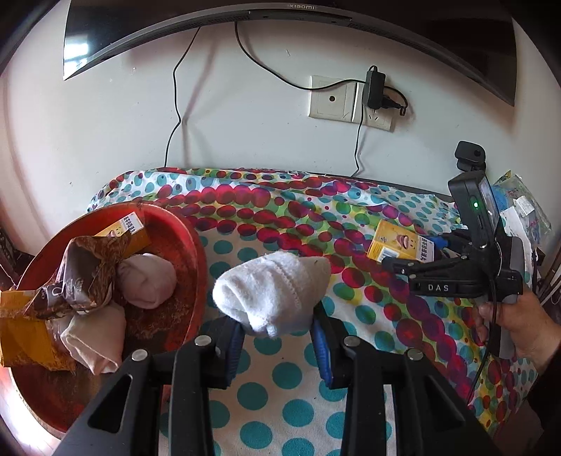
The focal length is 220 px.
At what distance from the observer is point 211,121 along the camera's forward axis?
1.203ft

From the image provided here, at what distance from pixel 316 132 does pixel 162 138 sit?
32.8 centimetres

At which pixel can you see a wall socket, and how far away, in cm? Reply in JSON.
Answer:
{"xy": [350, 102], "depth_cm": 32.0}

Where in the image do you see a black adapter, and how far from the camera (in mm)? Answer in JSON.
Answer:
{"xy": [374, 87], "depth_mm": 261}

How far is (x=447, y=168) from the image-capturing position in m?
0.38

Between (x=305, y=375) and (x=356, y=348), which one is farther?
(x=305, y=375)

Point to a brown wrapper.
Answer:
(83, 274)

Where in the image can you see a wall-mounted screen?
(280, 13)

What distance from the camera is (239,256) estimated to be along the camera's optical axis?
9.88 inches

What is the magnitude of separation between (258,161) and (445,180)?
1.525ft

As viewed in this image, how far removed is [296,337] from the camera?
0.593 ft

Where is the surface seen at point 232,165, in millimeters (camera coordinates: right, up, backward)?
(-93, 163, -432)

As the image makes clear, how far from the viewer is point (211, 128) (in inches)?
14.80

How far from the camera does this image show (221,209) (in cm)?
32.0

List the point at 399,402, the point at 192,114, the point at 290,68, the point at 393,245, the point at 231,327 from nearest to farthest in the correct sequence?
1. the point at 399,402
2. the point at 231,327
3. the point at 393,245
4. the point at 290,68
5. the point at 192,114

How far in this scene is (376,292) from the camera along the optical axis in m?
0.22

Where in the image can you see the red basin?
(189,245)

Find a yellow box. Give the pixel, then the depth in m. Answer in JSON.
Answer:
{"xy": [129, 233], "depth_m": 0.201}

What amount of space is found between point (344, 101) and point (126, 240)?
406 millimetres

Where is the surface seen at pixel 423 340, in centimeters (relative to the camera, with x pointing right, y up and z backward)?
(15.3, -10.2, -16.9)

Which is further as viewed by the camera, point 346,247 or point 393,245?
point 346,247

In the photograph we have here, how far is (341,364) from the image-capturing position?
0.07 m

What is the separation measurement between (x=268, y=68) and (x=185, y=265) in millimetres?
353
